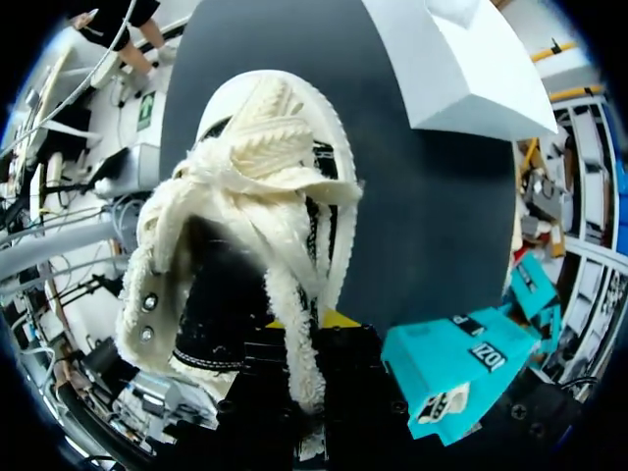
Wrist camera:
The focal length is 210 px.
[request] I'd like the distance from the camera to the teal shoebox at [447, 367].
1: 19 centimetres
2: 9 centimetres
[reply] 1: 19 centimetres
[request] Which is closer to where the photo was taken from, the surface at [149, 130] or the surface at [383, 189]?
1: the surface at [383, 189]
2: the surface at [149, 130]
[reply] 1: the surface at [383, 189]
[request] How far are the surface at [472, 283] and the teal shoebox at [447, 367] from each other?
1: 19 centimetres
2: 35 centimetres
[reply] 1: 19 centimetres
